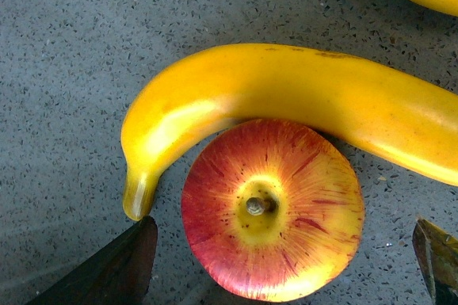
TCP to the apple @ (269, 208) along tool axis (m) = 0.010
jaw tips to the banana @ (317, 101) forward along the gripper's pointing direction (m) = 0.044
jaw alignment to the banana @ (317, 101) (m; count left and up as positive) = [-0.017, +0.027]
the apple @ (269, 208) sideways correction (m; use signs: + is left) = +0.003
